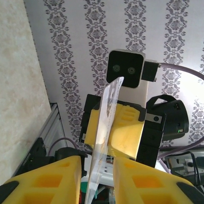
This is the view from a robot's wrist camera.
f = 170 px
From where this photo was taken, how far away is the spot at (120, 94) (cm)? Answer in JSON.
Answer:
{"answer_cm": 21.4}
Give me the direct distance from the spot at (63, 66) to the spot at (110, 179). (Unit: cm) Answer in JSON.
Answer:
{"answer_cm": 43.5}
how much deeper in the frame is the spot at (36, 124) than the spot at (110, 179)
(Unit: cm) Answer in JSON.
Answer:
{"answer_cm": 7.0}
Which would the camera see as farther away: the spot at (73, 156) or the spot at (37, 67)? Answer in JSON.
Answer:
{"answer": "spot at (37, 67)"}
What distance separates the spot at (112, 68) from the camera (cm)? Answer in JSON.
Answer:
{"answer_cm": 20.8}
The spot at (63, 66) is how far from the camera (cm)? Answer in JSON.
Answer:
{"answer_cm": 64.3}
